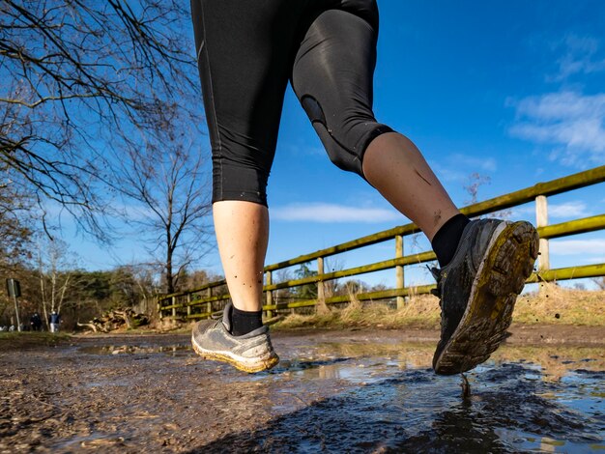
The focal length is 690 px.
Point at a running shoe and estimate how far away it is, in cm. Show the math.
Location: (481, 291)
Edges: (446, 374), (508, 221)
Apparent size = √((508 − 446)² + (374 − 221)²) = 165 px
Physical size ≈ 25.8 cm
Distance = focal length × physical size ÷ apparent size = 690 × 25.8 ÷ 165 = 107.9 cm
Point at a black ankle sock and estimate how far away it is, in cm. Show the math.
Location: (448, 239)
Edges: (439, 265), (460, 214)
Apparent size = √((460 − 439)² + (265 − 214)²) = 55 px
Physical size ≈ 8.7 cm
Distance = focal length × physical size ÷ apparent size = 690 × 8.7 ÷ 55 = 109.1 cm
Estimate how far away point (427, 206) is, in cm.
111.0
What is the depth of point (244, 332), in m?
1.290
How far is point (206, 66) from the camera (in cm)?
128.0
